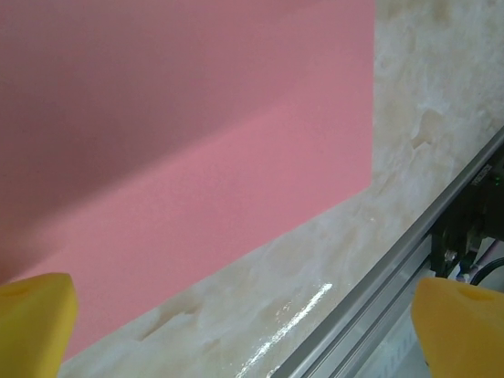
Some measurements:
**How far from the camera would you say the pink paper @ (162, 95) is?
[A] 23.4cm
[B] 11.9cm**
B

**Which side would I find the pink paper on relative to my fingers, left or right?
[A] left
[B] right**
A

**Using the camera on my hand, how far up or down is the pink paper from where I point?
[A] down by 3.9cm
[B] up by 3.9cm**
B

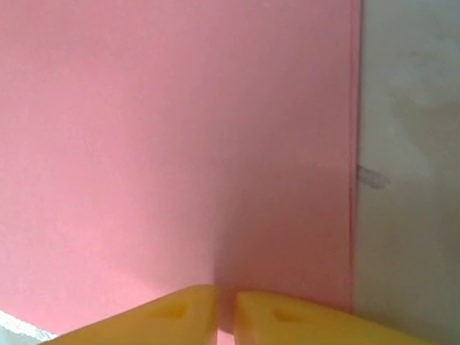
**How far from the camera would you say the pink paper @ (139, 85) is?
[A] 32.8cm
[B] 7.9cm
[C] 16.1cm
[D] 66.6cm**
B

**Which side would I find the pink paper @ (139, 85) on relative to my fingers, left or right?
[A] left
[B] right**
A

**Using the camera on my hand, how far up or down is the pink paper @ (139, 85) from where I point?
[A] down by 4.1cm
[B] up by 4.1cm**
B

